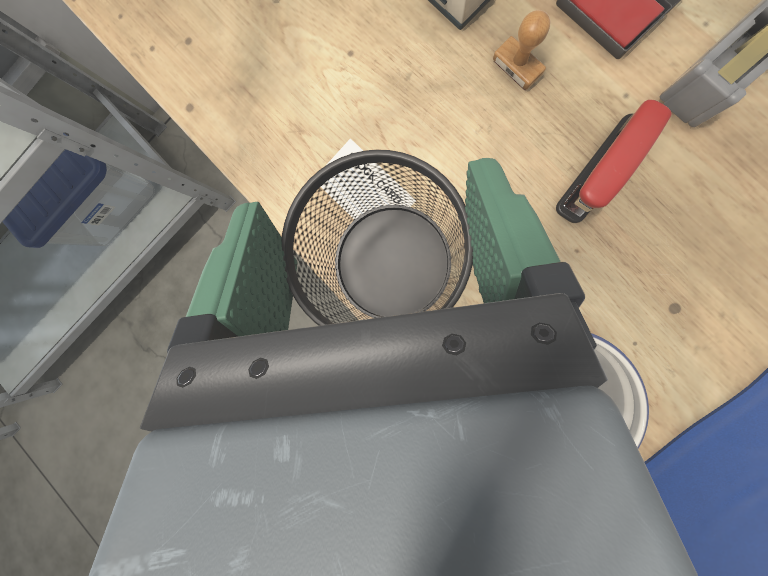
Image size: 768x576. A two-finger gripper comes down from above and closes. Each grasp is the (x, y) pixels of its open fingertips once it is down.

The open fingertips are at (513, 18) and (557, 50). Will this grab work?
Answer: Yes

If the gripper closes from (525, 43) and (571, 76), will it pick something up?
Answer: No

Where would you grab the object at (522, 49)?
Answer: [[497, 37], [558, 47]]

